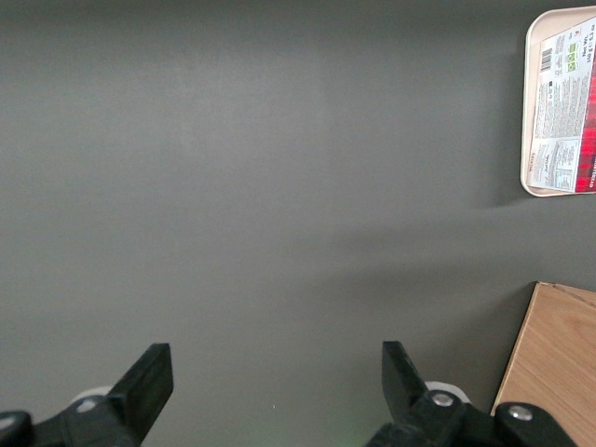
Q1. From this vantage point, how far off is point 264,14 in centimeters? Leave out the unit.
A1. 51.2

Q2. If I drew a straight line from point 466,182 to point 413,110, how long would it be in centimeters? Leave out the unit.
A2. 14.0

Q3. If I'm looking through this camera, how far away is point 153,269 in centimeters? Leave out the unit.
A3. 60.2

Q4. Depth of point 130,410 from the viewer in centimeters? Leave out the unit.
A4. 10.7

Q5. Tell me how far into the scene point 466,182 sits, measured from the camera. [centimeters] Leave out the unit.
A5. 55.9

